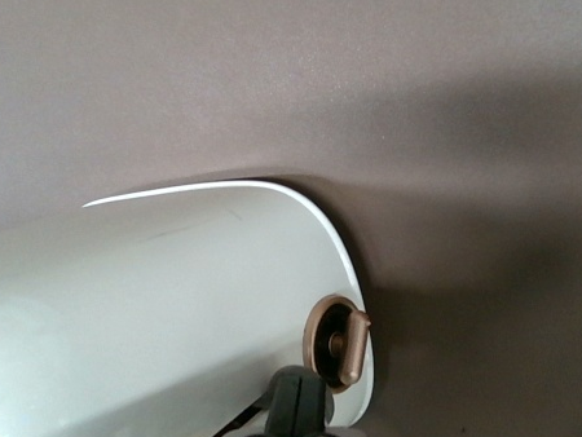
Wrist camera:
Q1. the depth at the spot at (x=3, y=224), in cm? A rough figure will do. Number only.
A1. 46

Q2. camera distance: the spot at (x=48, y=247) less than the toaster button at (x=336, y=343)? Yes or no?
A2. yes

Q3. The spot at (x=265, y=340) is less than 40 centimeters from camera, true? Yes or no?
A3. yes

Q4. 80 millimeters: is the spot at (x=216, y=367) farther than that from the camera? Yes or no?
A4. yes

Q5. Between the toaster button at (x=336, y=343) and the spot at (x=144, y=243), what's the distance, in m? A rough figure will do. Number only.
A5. 0.08

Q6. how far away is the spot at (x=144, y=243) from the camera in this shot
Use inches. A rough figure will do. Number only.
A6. 7

